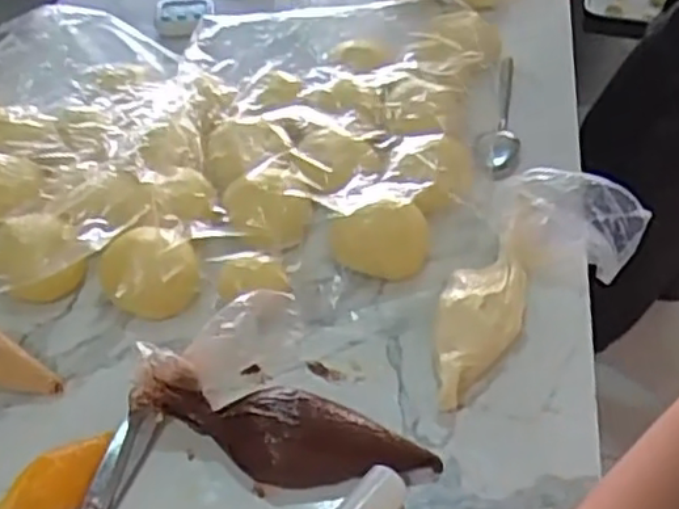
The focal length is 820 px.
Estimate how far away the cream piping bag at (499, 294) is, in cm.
56.6
